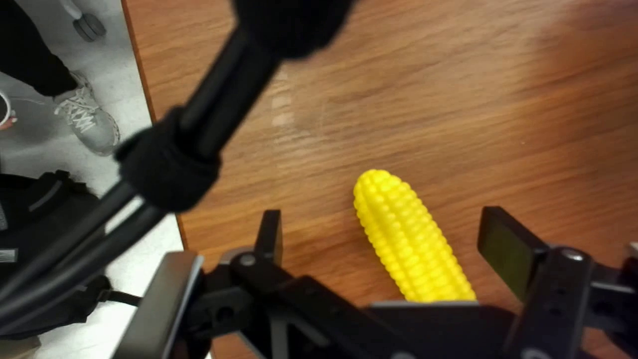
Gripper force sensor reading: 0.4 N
distance from camera to the surface at (61, 29)?

941 mm

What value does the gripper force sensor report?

0.4 N

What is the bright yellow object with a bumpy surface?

A toy corn cob

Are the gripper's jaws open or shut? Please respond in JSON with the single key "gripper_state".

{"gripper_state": "open"}

What is the depth value of the yellow toy corn cob at (410, 239)?

156 mm

Quick sanity check: the surface at (351, 185) more than 87 mm out from the camera? (yes/no)

yes

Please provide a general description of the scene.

The view looks down past a black gripper and dark cables towards a wooden surface, on which a bright yellow item rests. To the left, beyond the edge of the surface, a person's leg and grey shoe are visible on a pale floor, along with a black bag.

How far apart are the surface at (571, 251) and the yellow toy corn cob at (410, 239) in real space, point to point?

57 mm

